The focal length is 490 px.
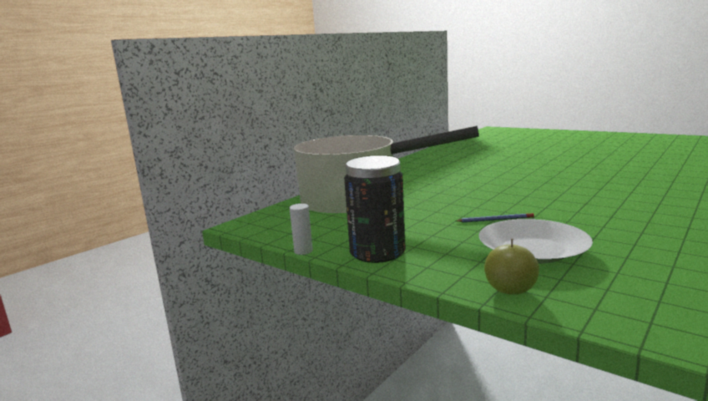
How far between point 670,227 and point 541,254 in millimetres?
240

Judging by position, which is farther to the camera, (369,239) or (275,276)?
(275,276)

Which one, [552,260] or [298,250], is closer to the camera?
[552,260]

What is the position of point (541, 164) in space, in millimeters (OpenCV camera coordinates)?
(453, -86, 1192)

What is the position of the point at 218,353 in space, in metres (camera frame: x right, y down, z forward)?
(-0.320, 0.362, 1.165)

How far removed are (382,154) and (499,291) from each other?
1.372 feet

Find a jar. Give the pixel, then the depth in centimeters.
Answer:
[375,209], 68.0 centimeters

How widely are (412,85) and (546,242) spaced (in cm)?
104.1

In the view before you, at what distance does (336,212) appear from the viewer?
0.941 meters

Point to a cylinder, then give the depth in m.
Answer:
[300,229], 0.744 m

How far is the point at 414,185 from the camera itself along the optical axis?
1.089 m

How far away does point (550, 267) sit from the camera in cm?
65.9

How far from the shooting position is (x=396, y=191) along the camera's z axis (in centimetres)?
68.6

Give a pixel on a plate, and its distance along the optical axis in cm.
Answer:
(538, 238), 74.7 cm

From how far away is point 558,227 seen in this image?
0.749m

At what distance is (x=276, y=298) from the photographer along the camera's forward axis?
129.2 cm

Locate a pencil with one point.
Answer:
[496, 218]

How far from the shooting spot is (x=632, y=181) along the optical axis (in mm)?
1010

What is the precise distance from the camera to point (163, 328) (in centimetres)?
222.7

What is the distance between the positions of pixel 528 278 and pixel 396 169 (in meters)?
0.227

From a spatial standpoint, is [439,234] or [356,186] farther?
[439,234]
